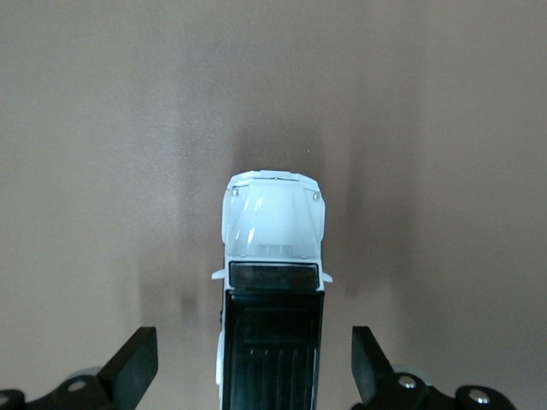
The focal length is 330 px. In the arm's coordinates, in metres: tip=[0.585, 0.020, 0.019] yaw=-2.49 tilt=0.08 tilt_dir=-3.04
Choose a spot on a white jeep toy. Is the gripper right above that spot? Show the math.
White jeep toy: pixel (274, 231)
Going straight down, the gripper lands at: (255, 333)
Error right in the image ≈ 0.010 m
Error up in the image ≈ 0.054 m
Image right, in the arm's axes = (cos(yaw), sin(yaw)) = (cos(-2.49), sin(-2.49)) = (-0.795, -0.606)
Image up, in the arm's axes = (-sin(yaw), cos(yaw)) = (0.606, -0.795)
Move = error right × image right + error up × image up = 0.010 × (-0.795, -0.606) + 0.054 × (0.606, -0.795) = (0.025, -0.049) m
Target = tip + move = (0.585, 0.020) + (0.025, -0.049) = (0.610, -0.029) m
Distance to move = √(0.025² + (-0.049)²) = 0.055 m
Lined up (within 0.02 m)? 0.055 ≥ 0.02, so no
